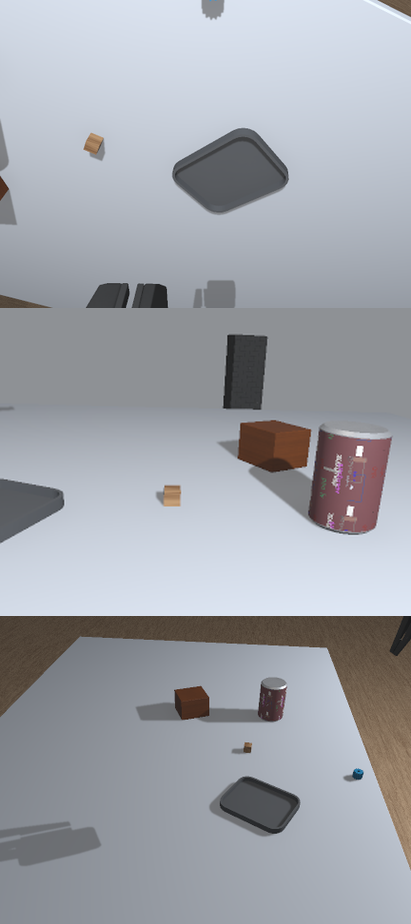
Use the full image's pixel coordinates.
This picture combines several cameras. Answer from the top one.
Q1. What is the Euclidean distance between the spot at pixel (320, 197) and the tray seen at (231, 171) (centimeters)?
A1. 15.3

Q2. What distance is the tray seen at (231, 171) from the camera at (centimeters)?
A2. 49.4

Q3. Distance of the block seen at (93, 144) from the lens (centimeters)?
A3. 46.2

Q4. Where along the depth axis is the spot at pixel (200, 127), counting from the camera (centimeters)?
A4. 44.7

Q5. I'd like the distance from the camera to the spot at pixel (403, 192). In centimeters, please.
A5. 49.1

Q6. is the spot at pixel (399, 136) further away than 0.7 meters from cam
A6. no

